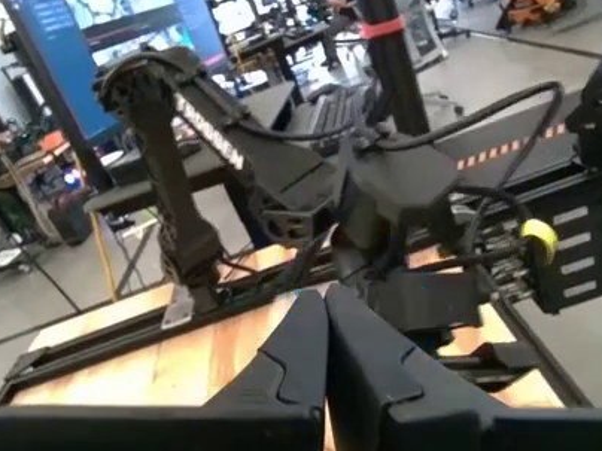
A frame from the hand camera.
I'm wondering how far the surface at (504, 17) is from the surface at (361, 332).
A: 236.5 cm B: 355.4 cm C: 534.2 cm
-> C
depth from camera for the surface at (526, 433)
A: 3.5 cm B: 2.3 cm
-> A
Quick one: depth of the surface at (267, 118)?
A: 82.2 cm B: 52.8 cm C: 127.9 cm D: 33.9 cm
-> C
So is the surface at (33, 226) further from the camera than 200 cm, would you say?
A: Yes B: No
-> A
